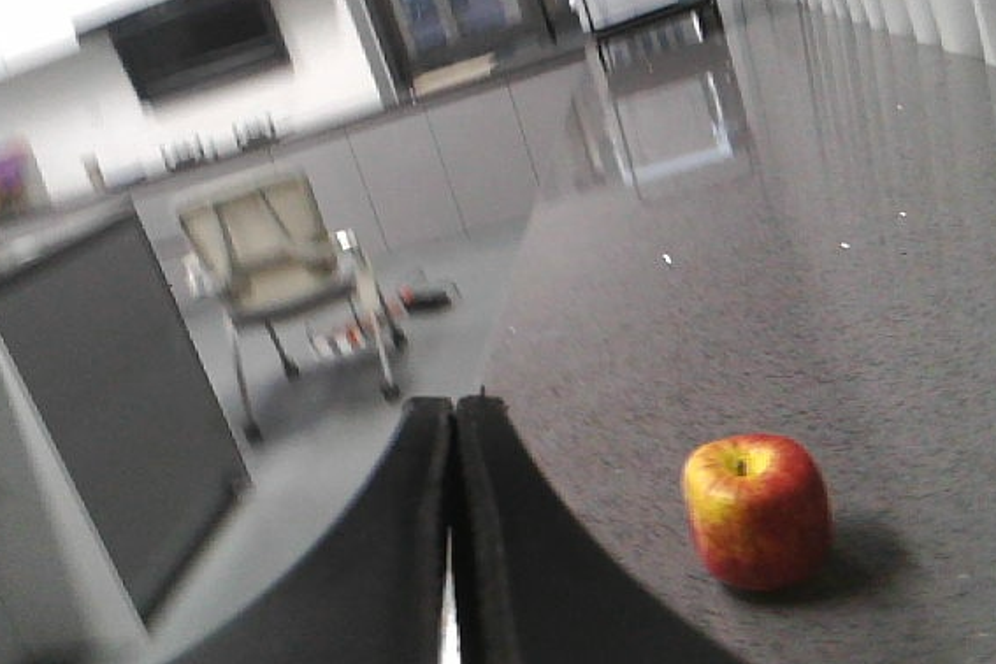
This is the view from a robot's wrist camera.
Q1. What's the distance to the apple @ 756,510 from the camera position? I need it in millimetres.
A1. 397 millimetres

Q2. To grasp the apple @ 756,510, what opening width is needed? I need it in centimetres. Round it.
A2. 6 centimetres

